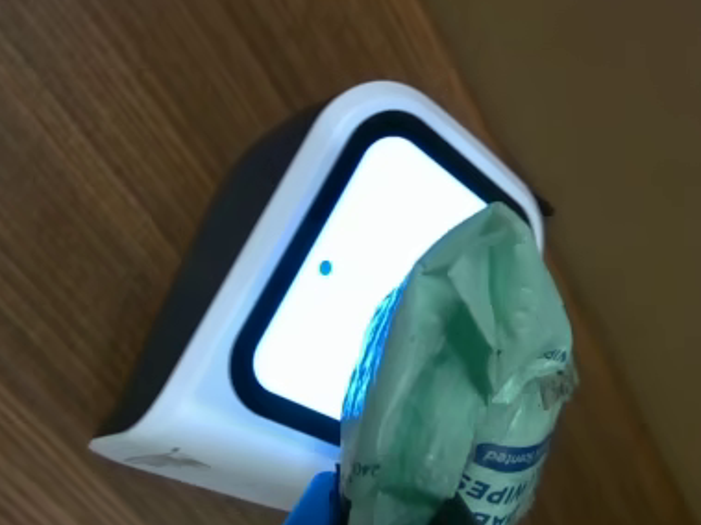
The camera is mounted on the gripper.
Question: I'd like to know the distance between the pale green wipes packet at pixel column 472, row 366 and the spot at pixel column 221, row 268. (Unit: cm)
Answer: 9.1 cm.

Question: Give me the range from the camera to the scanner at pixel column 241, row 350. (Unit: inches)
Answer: 5.8 in.

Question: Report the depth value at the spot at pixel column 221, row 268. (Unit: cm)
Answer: 15.5 cm.

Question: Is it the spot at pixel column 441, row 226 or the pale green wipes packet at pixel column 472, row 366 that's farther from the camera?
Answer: The spot at pixel column 441, row 226.

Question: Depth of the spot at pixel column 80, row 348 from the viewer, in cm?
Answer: 19.0 cm.

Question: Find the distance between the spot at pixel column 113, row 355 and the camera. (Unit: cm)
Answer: 19.6 cm.

